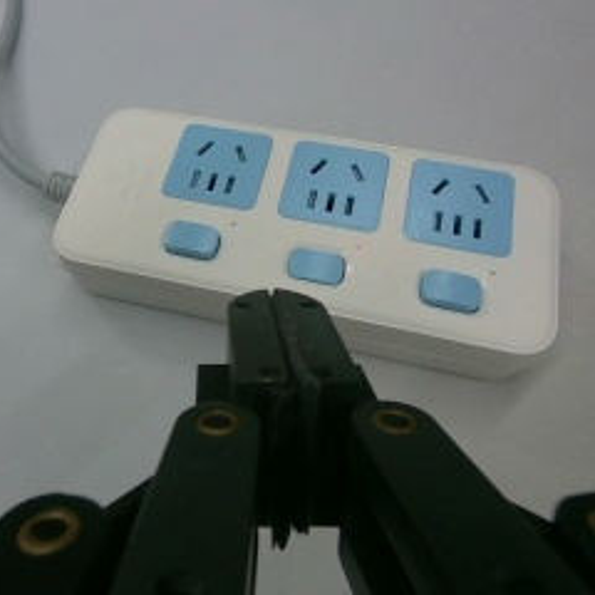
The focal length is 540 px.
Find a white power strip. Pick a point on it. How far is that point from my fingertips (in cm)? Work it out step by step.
Where the fingertips would meet: at (276, 328), depth ≈ 11.2 cm
White power strip: at (219, 209), depth ≈ 18.5 cm
Ahead = object depth - fingertip depth = 18.5 - 11.2 = 7.3 cm
Right of the fingertips ≈ -1.3 cm
Down from the fingertips ≈ -3.7 cm
Distance = √(ahead² + right² + down²) = √(7.3² + (-1.3)² + (-3.7)²) = 8.3 cm
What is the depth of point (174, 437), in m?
0.070
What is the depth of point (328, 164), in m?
0.189
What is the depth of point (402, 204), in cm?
18.0
